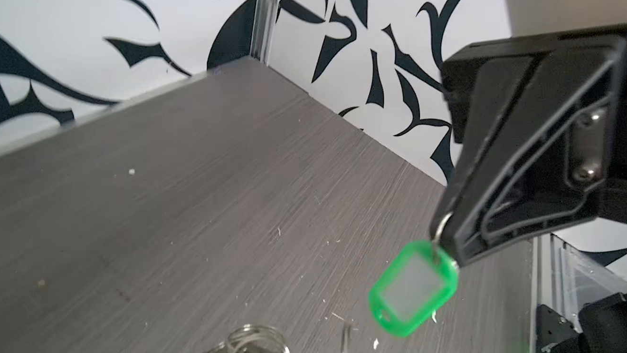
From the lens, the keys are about 11.1 centimetres away.
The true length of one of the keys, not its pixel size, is 3.6 centimetres.
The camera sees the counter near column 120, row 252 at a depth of 36.3 centimetres.
